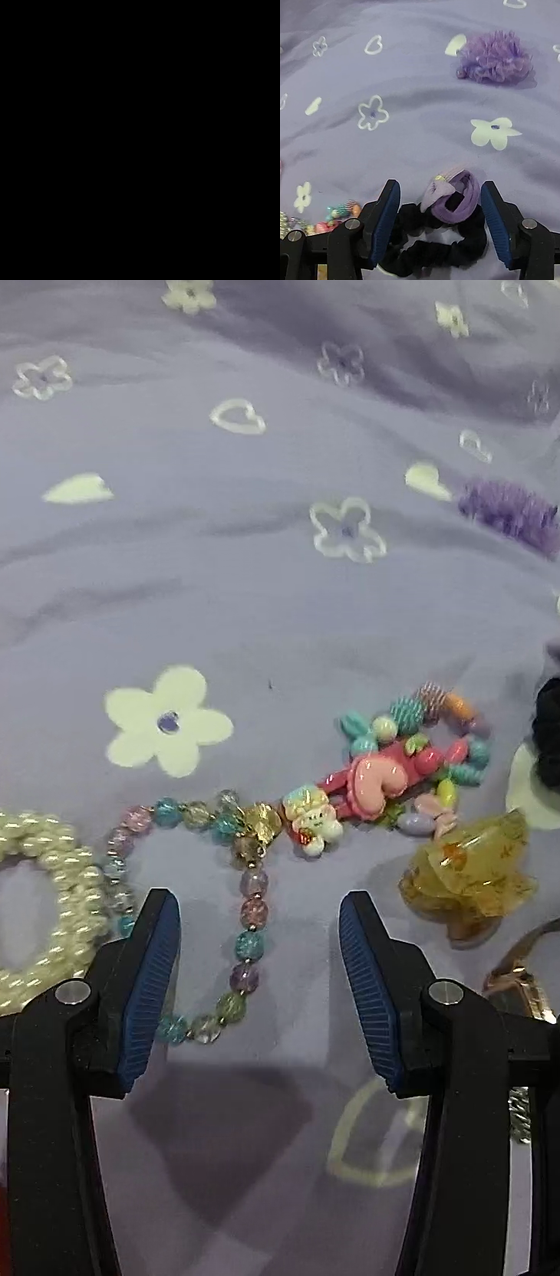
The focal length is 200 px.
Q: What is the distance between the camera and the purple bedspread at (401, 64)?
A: 0.266 metres.
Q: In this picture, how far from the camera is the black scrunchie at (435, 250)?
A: Its depth is about 0.126 metres.
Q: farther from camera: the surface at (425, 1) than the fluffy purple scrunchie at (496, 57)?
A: Yes.
